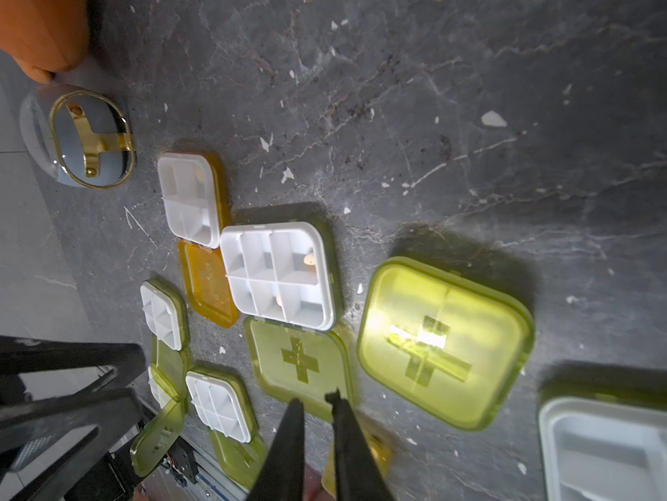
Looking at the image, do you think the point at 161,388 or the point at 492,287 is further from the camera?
the point at 161,388

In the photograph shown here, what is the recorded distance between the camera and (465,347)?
0.426 ft

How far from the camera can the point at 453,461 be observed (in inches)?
6.95

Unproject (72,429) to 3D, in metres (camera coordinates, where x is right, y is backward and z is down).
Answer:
(-0.102, -0.105, 0.065)

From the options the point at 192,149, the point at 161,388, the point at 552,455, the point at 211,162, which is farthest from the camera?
the point at 161,388

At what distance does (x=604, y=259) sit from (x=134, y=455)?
432mm

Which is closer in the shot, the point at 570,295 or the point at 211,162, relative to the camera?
the point at 570,295

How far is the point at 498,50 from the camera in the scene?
0.370 feet

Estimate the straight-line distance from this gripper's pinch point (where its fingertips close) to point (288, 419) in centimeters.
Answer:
1.8

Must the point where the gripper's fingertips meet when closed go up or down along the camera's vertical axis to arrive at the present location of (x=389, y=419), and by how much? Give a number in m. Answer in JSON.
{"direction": "down", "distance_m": 0.057}

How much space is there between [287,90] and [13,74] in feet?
1.74

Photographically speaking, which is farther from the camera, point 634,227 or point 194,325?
point 194,325

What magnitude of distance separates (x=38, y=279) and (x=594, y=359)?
839mm

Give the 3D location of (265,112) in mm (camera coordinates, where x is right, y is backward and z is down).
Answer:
(-44, -178, -83)

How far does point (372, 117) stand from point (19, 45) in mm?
287

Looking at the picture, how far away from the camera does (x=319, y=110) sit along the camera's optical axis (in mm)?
159

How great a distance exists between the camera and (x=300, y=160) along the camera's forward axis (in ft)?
0.57

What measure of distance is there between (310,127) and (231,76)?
71 millimetres

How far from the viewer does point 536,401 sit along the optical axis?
0.14m

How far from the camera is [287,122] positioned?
0.17 meters

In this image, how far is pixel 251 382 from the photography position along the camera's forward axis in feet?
0.91

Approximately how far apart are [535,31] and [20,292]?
2.745ft

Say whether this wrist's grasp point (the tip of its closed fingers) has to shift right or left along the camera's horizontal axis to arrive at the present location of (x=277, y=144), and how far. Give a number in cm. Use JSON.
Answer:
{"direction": "left", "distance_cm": 3.3}

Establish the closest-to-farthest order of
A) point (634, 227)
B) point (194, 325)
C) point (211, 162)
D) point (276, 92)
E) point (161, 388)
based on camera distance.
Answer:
1. point (634, 227)
2. point (276, 92)
3. point (211, 162)
4. point (194, 325)
5. point (161, 388)

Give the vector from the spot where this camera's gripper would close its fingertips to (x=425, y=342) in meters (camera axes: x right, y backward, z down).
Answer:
(0.048, -0.045, -0.009)

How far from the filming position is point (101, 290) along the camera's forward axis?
45.5 centimetres

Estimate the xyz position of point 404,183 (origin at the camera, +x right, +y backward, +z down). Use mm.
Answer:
(36, -146, -32)
